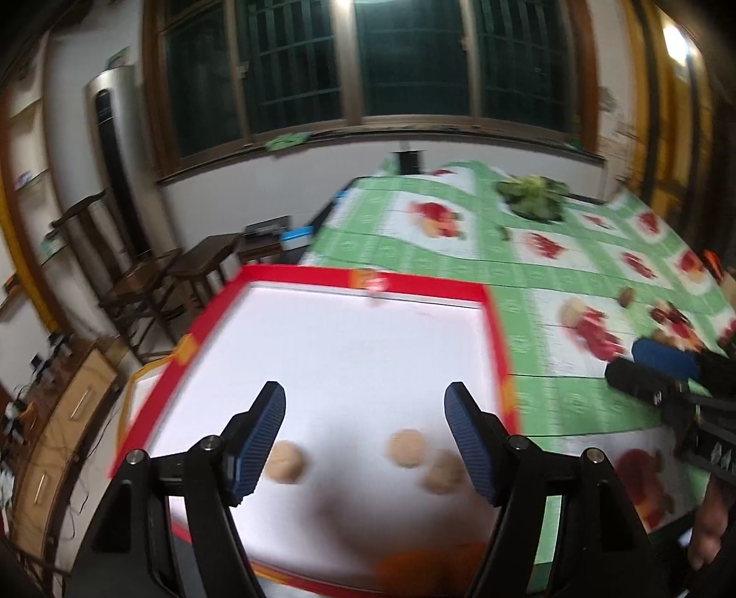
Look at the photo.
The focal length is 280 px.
**Question:** How far does the surface at (594, 326) lie from the point of view of this shot in cm? Just the number.
**Answer:** 23.1

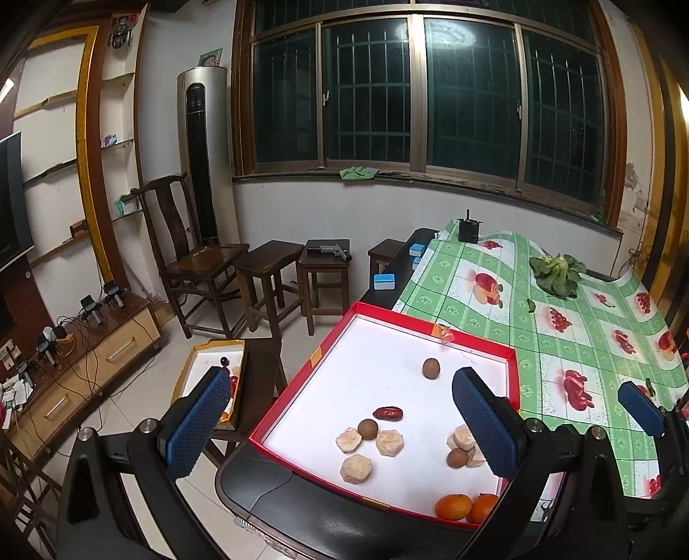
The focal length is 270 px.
**Question:** How far does the surface at (319, 414) lie from the point of view of this shot in cm? Just the number.
**Answer:** 26.7

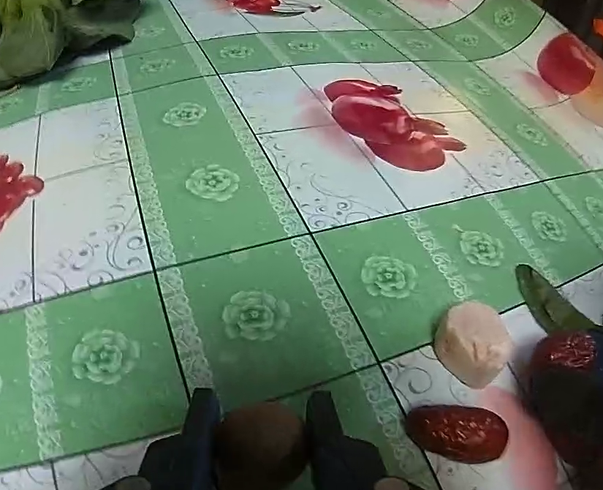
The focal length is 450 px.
**Question:** How far does the surface at (164, 378) lie from the point of view of this shot in cm? Just the number.
**Answer:** 12.5

